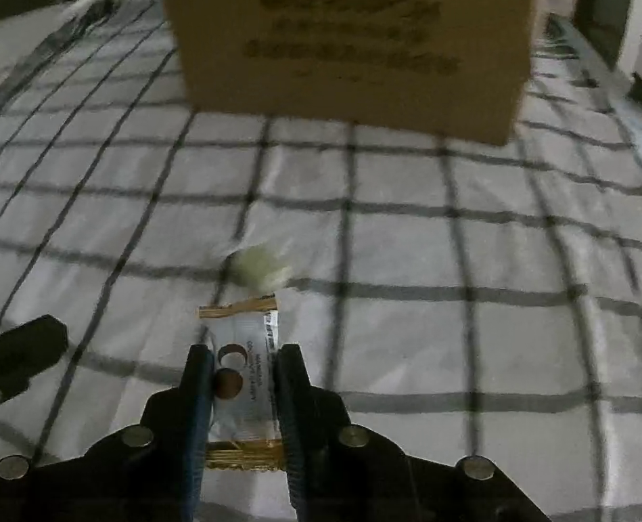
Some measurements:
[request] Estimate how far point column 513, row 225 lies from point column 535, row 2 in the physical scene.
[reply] 124 mm
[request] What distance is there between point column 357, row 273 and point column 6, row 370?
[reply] 152 mm
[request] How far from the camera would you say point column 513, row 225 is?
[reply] 215 mm
